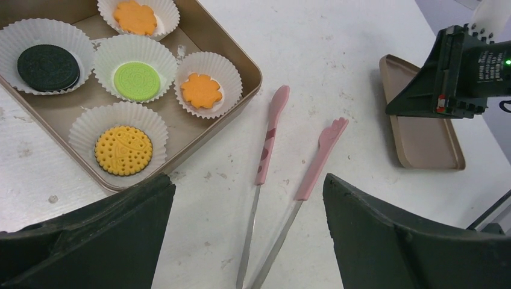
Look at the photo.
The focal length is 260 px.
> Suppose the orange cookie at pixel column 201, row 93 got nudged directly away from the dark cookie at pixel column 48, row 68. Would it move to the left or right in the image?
right
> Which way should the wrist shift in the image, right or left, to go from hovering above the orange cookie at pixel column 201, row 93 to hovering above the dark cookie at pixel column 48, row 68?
left
